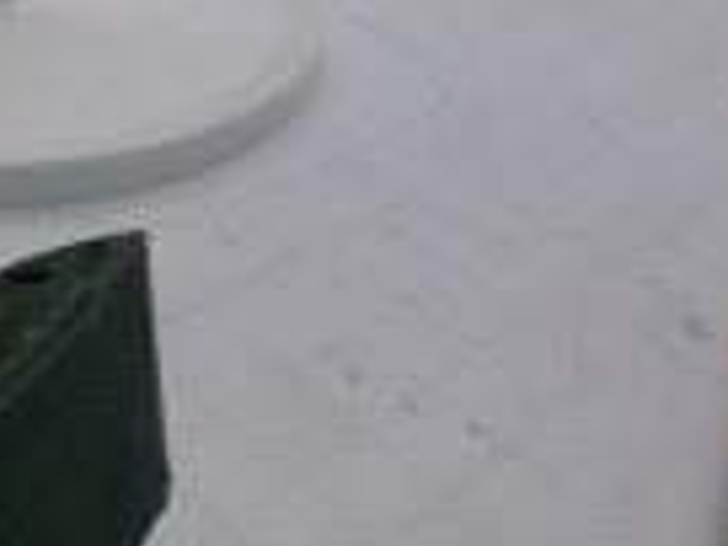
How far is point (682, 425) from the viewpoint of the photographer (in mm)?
261

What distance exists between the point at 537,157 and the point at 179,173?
107 mm

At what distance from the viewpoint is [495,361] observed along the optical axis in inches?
10.75

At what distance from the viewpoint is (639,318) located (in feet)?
0.960

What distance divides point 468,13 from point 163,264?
0.619 feet

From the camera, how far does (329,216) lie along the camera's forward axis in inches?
12.36

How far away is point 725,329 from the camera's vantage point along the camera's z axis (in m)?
0.292

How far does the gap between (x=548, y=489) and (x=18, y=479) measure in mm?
180

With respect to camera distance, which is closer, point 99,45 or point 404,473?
point 404,473

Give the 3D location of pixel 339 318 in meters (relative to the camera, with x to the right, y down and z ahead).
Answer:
(-0.005, 0.011, 0.280)

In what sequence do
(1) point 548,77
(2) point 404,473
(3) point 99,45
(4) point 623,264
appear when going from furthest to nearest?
(1) point 548,77, (3) point 99,45, (4) point 623,264, (2) point 404,473

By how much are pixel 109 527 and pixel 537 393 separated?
185 millimetres

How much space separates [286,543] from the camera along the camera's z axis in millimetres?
225

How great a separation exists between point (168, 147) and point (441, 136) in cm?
8.5

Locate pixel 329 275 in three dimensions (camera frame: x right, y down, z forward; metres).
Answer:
(-0.008, 0.001, 0.292)

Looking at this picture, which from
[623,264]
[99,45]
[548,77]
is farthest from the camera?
[548,77]

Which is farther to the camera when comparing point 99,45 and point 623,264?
point 99,45

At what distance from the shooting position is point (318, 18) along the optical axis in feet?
1.262

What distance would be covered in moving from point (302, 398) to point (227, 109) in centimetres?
10.7

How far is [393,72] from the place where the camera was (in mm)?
384

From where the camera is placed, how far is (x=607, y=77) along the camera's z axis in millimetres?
401

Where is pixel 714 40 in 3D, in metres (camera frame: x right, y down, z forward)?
(0.136, -0.091, 0.439)

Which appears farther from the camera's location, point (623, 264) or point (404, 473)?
point (623, 264)
